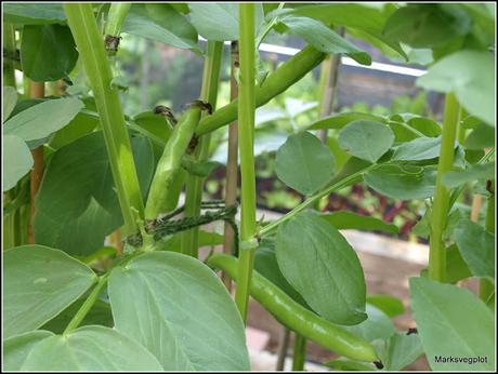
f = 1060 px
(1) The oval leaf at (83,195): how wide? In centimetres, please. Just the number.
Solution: 7.7
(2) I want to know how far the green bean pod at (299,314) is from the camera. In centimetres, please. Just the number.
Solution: 80.6
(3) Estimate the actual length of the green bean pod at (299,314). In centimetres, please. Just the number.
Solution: 14.6
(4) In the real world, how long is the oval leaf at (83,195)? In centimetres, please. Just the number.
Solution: 11.6
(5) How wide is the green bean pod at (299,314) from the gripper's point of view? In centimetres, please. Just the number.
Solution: 1.9
